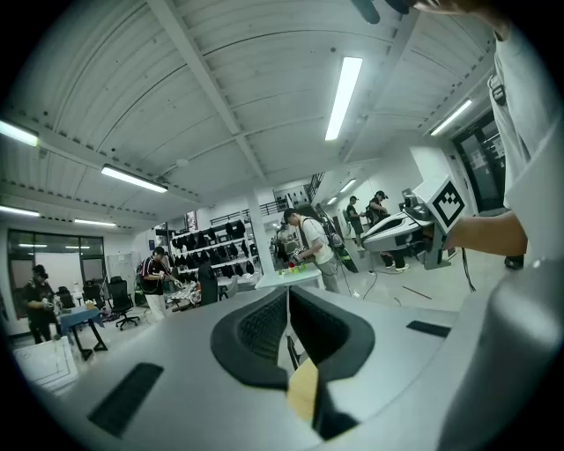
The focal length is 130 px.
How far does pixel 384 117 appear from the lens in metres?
1.745

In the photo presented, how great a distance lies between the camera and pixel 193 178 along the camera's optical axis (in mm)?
2480

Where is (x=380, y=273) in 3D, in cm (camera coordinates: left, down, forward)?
(-211.8, 110.9, 243.6)

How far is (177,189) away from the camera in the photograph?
255.2 cm

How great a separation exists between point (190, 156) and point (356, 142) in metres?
3.041

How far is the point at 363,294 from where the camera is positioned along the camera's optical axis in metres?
1.965

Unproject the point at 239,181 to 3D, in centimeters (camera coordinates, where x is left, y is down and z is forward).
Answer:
(111.6, -106.7, 321.0)

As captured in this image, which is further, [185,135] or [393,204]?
[393,204]

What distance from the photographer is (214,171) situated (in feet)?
8.229

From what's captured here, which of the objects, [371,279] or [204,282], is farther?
[371,279]

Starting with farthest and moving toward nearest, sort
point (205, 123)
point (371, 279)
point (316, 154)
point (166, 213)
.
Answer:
1. point (166, 213)
2. point (316, 154)
3. point (371, 279)
4. point (205, 123)

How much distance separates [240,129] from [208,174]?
1.445 m

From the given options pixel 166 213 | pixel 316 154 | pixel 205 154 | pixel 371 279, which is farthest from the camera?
pixel 166 213

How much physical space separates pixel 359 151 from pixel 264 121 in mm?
2636

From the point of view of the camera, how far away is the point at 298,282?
142.0 cm

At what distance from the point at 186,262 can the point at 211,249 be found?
31.52 inches

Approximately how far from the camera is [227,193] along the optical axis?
3295 mm

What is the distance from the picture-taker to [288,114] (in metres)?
1.618

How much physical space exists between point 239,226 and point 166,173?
5.925 feet

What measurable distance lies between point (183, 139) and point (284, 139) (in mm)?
1628

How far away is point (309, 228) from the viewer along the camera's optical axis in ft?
5.139

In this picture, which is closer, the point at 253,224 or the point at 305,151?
the point at 305,151

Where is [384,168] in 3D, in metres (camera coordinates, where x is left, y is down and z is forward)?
(-2.892, -1.552, 3.115)
